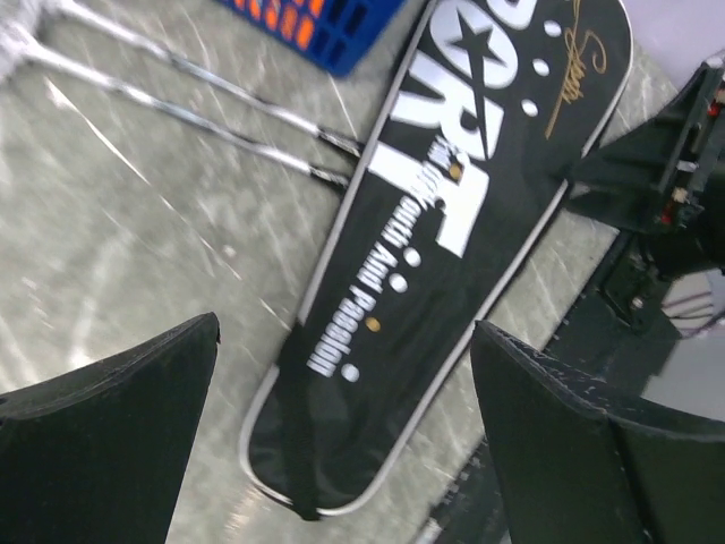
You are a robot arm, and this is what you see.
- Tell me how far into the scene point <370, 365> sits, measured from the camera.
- Somewhere near 0.320 meters.
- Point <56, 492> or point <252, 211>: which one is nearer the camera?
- Point <56, 492>, I think.
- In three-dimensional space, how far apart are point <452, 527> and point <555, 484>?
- My estimate is 0.309 meters.
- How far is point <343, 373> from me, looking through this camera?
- 0.312 meters.
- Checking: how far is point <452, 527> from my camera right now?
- Point <452, 527> sits about 0.347 meters away.
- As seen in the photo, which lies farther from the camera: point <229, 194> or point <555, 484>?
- That's point <229, 194>.
